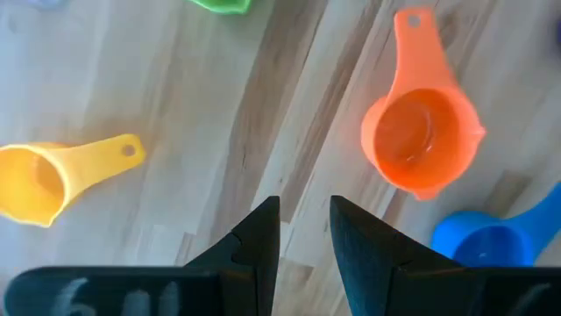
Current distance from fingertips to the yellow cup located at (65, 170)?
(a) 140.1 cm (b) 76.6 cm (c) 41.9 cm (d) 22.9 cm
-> d
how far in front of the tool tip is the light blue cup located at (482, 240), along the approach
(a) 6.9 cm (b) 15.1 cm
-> b
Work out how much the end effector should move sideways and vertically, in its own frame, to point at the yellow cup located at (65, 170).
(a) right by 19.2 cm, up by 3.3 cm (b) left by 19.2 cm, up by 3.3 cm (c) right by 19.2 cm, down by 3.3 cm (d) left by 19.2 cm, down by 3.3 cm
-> d
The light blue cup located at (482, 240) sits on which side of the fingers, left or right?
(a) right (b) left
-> a
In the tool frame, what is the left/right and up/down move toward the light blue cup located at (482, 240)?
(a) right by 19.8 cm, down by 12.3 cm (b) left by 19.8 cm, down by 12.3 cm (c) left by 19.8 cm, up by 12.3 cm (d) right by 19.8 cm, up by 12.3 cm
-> a
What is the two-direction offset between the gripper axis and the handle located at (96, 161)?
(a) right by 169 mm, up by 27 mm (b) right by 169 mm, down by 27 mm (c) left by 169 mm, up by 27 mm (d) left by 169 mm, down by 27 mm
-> d
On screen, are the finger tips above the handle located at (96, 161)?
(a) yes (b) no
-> b
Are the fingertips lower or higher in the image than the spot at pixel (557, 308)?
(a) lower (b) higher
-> b
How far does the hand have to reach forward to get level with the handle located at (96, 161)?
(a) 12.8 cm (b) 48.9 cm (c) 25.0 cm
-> a
